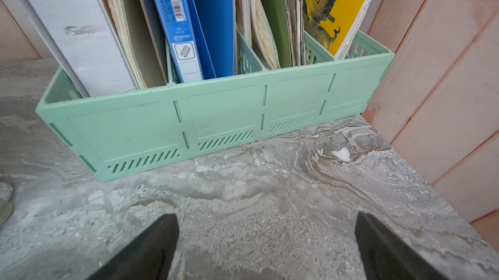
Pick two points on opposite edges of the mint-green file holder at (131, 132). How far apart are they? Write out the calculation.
True size ≈ 32.5 cm
Edge pixels: (52, 130), (387, 67)
Apparent size = √((387 − 52)² + (130 − 67)²) = 341 px
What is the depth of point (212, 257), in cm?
16.1
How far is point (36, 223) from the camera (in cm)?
16.5
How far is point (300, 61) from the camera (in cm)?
23.4
